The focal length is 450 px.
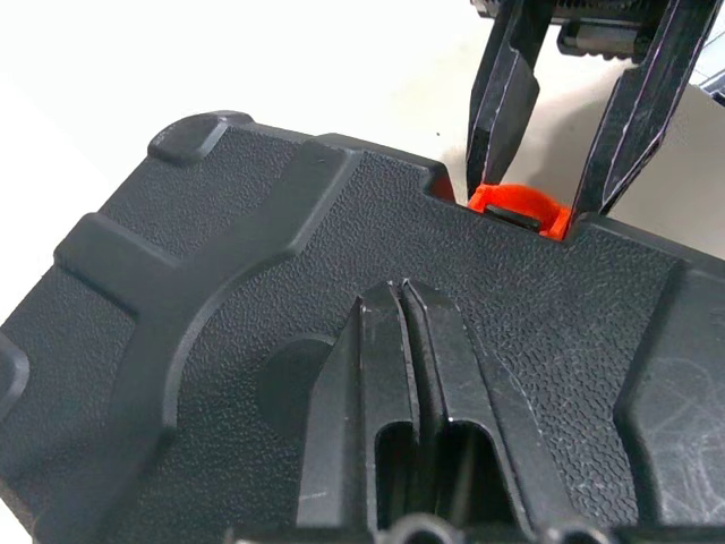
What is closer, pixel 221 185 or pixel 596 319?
pixel 596 319

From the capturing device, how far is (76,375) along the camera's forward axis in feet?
0.43

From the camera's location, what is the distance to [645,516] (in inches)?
3.25

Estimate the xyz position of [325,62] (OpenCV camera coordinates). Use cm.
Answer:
(-1.8, -10.8, 22.8)

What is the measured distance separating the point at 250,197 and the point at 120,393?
0.07 m

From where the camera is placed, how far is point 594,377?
3.76 inches

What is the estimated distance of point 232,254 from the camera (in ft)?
0.42

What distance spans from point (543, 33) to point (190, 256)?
0.438ft

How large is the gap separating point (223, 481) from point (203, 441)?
11mm

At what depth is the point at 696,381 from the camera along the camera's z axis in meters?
0.09

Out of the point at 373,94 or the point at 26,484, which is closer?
the point at 26,484

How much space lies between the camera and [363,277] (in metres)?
0.12

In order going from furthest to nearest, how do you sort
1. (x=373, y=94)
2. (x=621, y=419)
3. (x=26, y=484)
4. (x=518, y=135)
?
(x=373, y=94)
(x=518, y=135)
(x=26, y=484)
(x=621, y=419)

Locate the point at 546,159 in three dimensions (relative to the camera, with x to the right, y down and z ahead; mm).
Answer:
(74, -46, 178)

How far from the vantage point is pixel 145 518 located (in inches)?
4.11

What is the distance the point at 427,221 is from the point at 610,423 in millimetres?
63

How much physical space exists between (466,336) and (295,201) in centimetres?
7.5

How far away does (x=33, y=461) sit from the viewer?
0.12m

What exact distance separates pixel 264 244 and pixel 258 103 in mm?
122

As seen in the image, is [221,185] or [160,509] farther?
[221,185]

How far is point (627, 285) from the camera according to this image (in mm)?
103

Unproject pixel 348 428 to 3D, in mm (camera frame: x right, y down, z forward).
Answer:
(-2, 20, 58)

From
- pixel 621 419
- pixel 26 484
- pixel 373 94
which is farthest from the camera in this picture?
pixel 373 94
